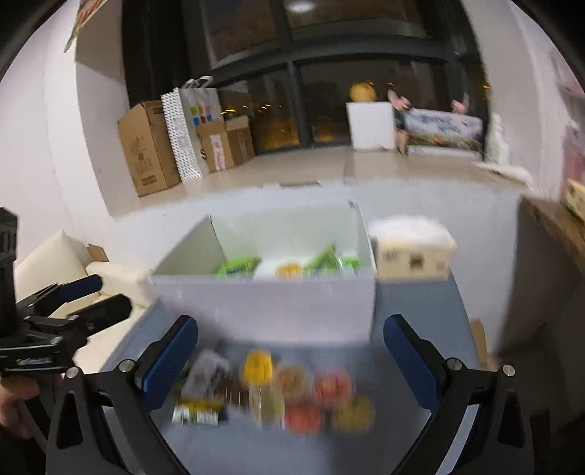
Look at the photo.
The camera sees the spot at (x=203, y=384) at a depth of 227 mm.
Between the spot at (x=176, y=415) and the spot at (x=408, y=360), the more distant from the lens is the spot at (x=176, y=415).
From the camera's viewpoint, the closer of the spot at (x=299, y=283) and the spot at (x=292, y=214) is the spot at (x=299, y=283).
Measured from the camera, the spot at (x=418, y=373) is 67 mm away.
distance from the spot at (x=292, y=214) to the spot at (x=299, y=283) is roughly 207 mm
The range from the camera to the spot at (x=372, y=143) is 691 mm.
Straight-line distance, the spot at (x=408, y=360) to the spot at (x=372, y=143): 791 mm.
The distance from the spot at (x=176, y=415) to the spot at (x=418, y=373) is 261 mm.
